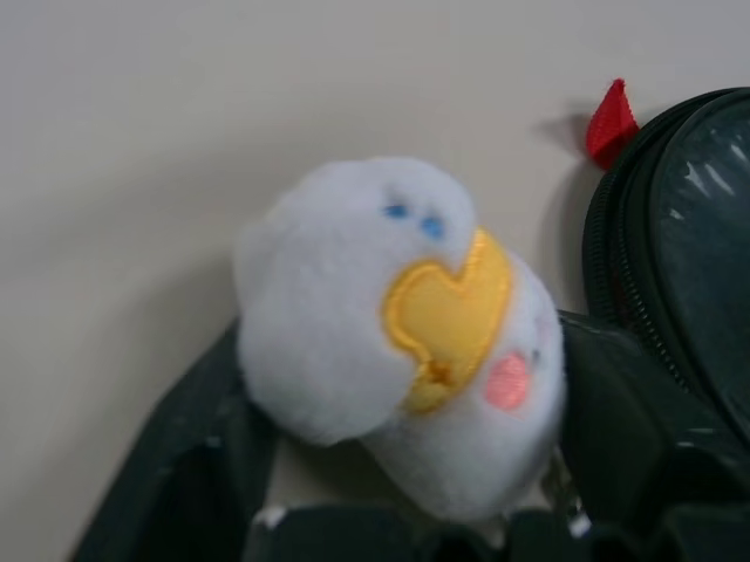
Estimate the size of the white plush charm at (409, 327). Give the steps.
Actual size: about 6.5 cm
Edge pixels: (243, 231), (560, 414)
Size in the image = sqrt((560 - 243)^2 + (414 - 231)^2) = 366 px
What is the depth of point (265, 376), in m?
0.068
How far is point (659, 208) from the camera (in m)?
0.124
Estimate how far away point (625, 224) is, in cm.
12.5
